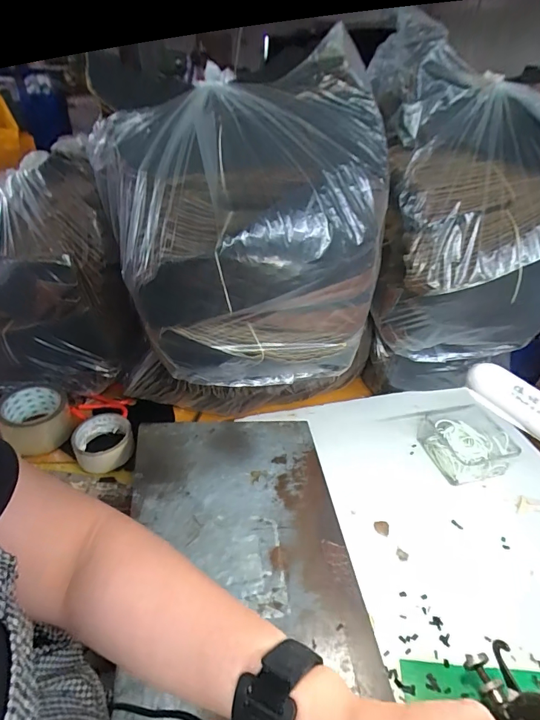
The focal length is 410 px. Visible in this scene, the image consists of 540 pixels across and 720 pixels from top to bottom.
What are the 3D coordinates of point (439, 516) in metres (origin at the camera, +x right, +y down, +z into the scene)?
(0.221, 0.204, 0.531)

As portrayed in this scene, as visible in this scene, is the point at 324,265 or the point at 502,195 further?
the point at 502,195

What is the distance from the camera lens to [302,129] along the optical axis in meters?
0.443

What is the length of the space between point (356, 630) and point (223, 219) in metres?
0.453

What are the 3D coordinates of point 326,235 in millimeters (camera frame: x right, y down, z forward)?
(61, -135, 441)

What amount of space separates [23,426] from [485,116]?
0.832 m

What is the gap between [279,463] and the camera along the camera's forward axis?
572 mm

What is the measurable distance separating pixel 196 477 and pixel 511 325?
49.6 centimetres

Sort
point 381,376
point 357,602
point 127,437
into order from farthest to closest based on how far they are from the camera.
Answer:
point 381,376, point 127,437, point 357,602

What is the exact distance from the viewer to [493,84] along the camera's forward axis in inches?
21.40

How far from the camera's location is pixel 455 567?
0.481 meters

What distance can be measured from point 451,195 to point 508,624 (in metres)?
0.509

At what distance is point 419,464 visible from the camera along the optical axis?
1.968 feet

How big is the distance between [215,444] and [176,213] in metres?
0.320

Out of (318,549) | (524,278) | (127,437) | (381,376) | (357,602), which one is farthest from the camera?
(381,376)

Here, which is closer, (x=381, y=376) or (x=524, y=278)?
(x=524, y=278)

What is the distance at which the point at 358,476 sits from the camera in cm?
56.7

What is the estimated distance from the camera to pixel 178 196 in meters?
0.445

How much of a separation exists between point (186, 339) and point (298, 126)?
266mm

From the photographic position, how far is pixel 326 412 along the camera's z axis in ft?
2.181

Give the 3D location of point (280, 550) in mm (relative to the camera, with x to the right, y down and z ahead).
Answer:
(12, 224, 478)

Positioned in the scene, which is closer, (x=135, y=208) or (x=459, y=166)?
(x=135, y=208)

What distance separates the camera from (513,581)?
0.472m
